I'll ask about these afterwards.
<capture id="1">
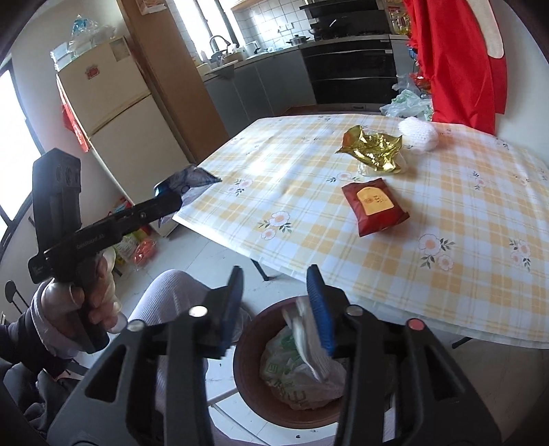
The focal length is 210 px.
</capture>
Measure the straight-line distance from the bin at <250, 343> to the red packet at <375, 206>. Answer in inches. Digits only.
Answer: 13.6
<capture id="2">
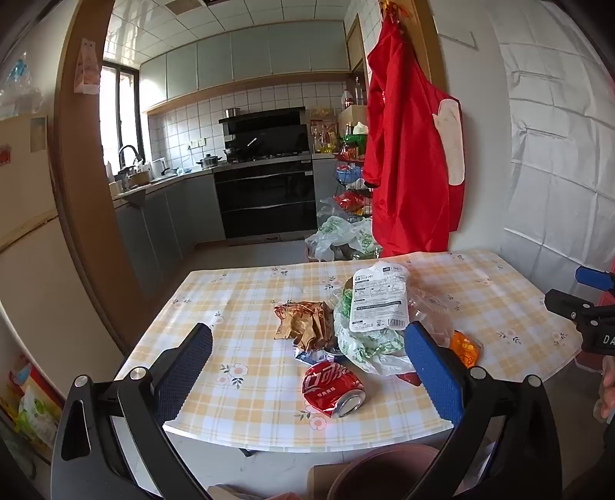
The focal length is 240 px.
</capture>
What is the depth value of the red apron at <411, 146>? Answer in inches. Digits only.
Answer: 24.5
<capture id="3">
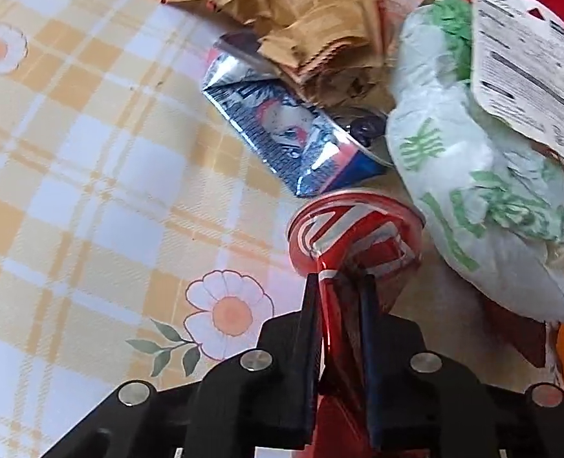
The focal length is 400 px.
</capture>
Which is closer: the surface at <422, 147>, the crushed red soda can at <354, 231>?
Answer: crushed red soda can at <354, 231>
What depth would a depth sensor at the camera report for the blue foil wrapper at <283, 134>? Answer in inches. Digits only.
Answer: 8.2
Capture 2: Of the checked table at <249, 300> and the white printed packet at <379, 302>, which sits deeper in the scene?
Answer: checked table
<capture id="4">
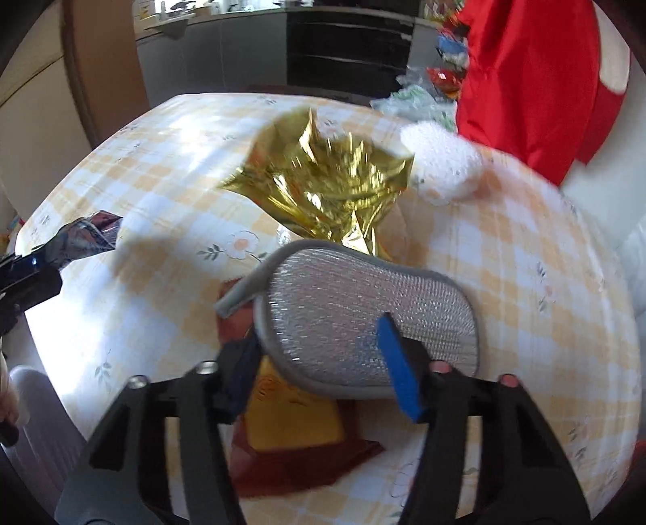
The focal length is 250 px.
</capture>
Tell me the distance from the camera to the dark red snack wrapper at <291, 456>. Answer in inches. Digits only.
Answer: 3.5
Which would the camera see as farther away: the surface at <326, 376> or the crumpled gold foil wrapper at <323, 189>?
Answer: crumpled gold foil wrapper at <323, 189>
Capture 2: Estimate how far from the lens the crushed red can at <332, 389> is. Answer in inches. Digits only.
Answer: 13.8
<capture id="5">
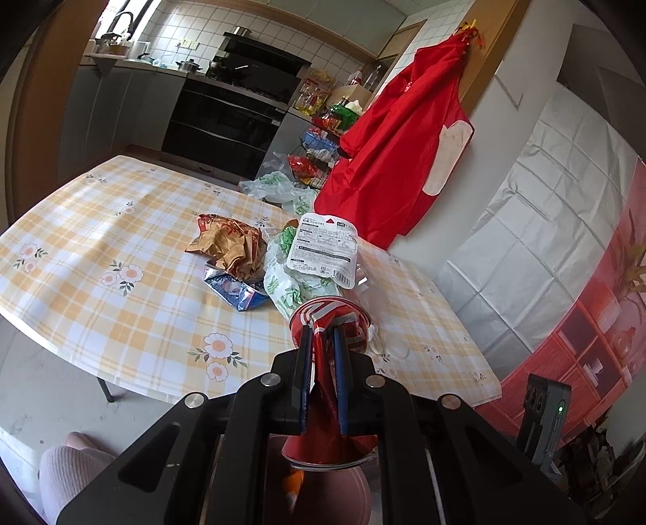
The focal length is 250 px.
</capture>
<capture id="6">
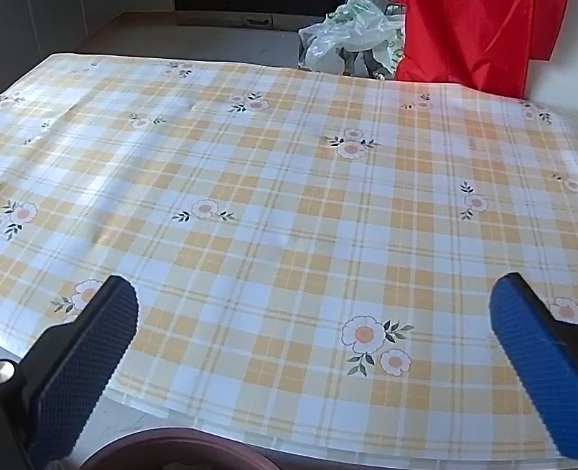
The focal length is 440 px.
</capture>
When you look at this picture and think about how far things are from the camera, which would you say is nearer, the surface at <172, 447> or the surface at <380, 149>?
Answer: surface at <172, 447>
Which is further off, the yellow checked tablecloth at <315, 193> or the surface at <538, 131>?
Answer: surface at <538, 131>
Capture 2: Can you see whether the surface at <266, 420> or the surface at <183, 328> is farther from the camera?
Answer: surface at <183, 328>
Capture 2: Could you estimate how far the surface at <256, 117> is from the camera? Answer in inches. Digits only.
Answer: 83.6
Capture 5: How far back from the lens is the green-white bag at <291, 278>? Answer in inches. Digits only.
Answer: 13.1
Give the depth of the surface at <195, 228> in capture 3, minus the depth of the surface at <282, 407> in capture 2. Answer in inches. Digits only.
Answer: -7.0
